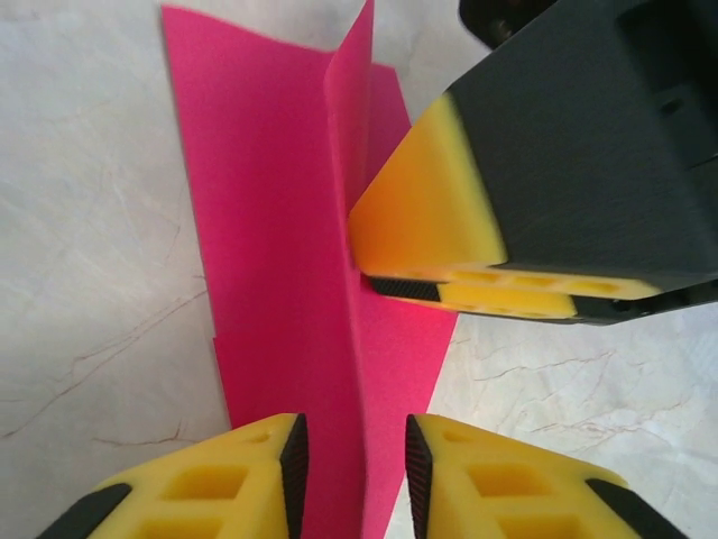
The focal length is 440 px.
Query: The spot at (503, 472) further away than the spot at (74, 58)?
Result: No
Query: Tell me the distance from the viewpoint to the marble-look table at (91, 282). Report lengths in inches. Round it.
Result: Around 4 in
Query: Taking depth into account, what's the distance between the spot at (624, 43) and the spot at (491, 393)? Report lengths in inches. Round it.
Result: Around 5 in
Query: Give the depth of the spot at (30, 414) relative to the camera. Report lengths in inches. Round it.
Result: Around 3 in
Query: Along the viewing direction, how far away is the spot at (491, 393)? Report lengths in inches. Round it.
Result: Around 6 in
Query: How far into the scene is the spot at (624, 43), counting from the camera? Report lengths in inches. Round it.
Result: Around 3 in
